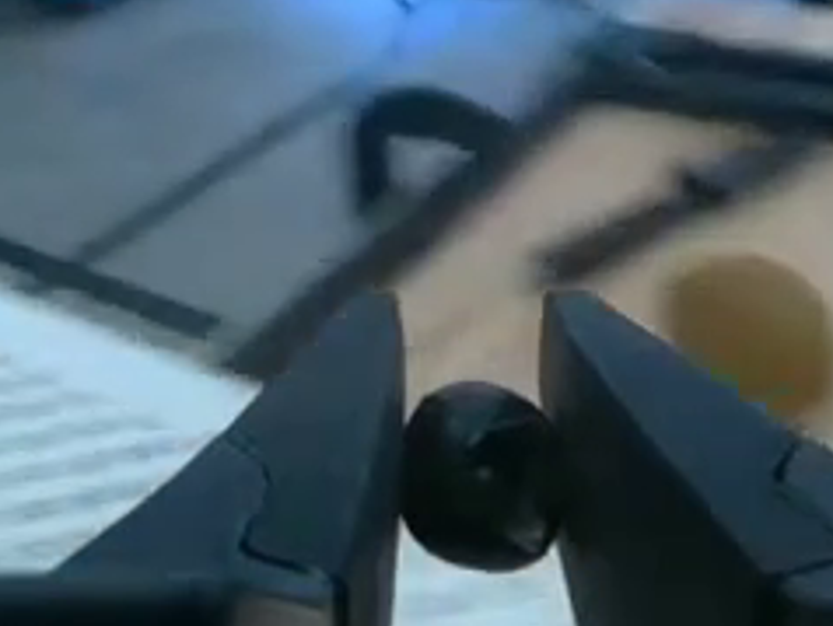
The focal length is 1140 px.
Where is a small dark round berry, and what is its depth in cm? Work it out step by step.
Pixel: (474, 480)
Edge pixels: (483, 382), (483, 568)
Size in the image = 568 - 382 = 186 px
Real size ≈ 1.5 cm
Distance from the camera = focal length · real size / size in the image = 1140 · 1.5 / 186 = 9.2 cm
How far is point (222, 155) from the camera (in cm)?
278.6
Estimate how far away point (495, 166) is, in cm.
62.2
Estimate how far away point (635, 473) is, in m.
0.075
